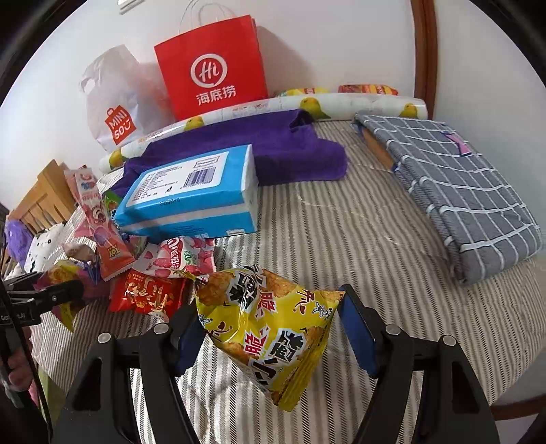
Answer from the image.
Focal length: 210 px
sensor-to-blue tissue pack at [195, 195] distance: 17.1 cm.
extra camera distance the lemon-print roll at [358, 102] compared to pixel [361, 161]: 8.6 cm.
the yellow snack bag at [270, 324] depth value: 8.3 cm.
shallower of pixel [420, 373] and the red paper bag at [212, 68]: Pixel [420, 373].
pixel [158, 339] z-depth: 6.6 cm.
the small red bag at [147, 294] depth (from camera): 14.8 cm.
